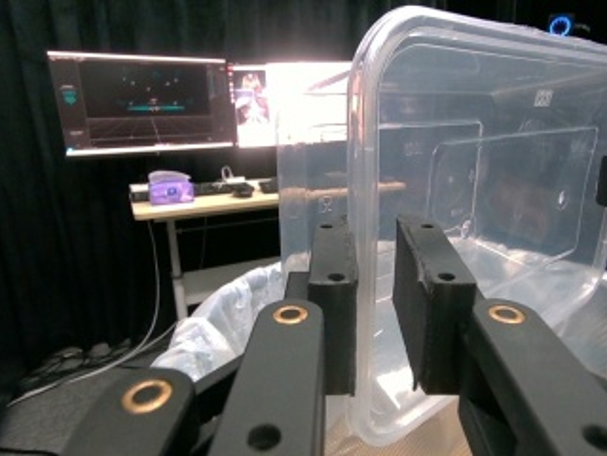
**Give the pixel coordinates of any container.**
(x=499, y=171)

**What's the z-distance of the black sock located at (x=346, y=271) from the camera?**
Black sock not found

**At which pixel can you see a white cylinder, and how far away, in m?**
No white cylinder in this image

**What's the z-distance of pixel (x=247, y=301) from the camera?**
0.25 m

